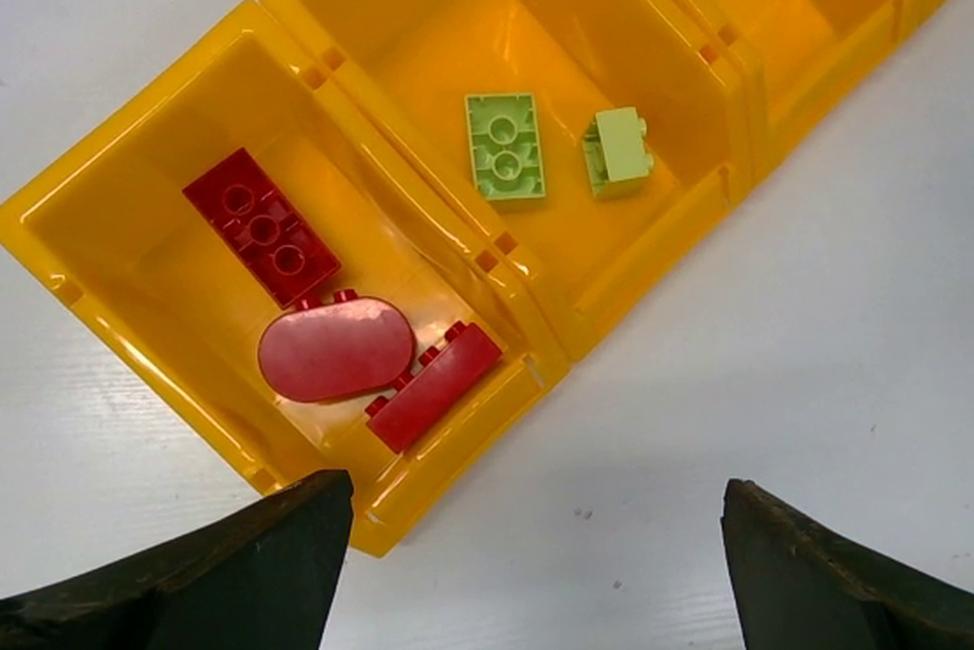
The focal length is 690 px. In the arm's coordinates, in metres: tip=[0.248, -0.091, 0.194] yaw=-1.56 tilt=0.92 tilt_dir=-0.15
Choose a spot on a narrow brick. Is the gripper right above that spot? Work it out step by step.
Narrow brick: at (433, 388)
Where the gripper would land: (478, 459)
Offset right in the picture ≈ -0.020 m
Offset up in the picture ≈ 0.030 m
Picture right, in the arm's axes = (cos(yaw), sin(yaw)) = (cos(-1.56), sin(-1.56)) = (0.011, -1.000)
Picture up, in the arm's axes = (-sin(yaw), cos(yaw)) = (1.000, 0.011)
Move = offset right × picture right + offset up × picture up = -0.020 × (0.011, -1.000) + 0.030 × (1.000, 0.011) = (0.030, 0.020) m
Goal = tip + move = (0.248, -0.091) + (0.030, 0.020) = (0.278, -0.071) m
Length of the move = √(0.030² + 0.020²) = 0.036 m
Lined up (within 0.02 m)? 0.036 ≥ 0.02, so no
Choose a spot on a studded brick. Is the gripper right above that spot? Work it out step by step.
Studded brick: at (265, 225)
Where the gripper would land: (478, 459)
Offset right in the picture ≈ -0.091 m
Offset up in the picture ≈ 0.099 m
Picture right, in the arm's axes = (cos(yaw), sin(yaw)) = (cos(-1.56), sin(-1.56)) = (0.011, -1.000)
Picture up, in the arm's axes = (-sin(yaw), cos(yaw)) = (1.000, 0.011)
Move = offset right × picture right + offset up × picture up = -0.091 × (0.011, -1.000) + 0.099 × (1.000, 0.011) = (0.098, 0.092) m
Goal = tip + move = (0.248, -0.091) + (0.098, 0.092) = (0.346, 0.001) m
Length of the move = √(0.098² + 0.092²) = 0.134 m
Lined up (within 0.02 m)? 0.134 ≥ 0.02, so no
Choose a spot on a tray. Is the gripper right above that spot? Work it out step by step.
Tray: at (423, 60)
Where the gripper would land: (478, 459)
Offset right in the picture ≈ -0.026 m
Offset up in the picture ≈ 0.186 m
Picture right, in the arm's axes = (cos(yaw), sin(yaw)) = (cos(-1.56), sin(-1.56)) = (0.011, -1.000)
Picture up, in the arm's axes = (-sin(yaw), cos(yaw)) = (1.000, 0.011)
Move = offset right × picture right + offset up × picture up = -0.026 × (0.011, -1.000) + 0.186 × (1.000, 0.011) = (0.186, 0.028) m
Goal = tip + move = (0.248, -0.091) + (0.186, 0.028) = (0.434, -0.063) m
Length of the move = √(0.186² + 0.028²) = 0.188 m
Lined up (within 0.02 m)? 0.188 ≥ 0.02, so no
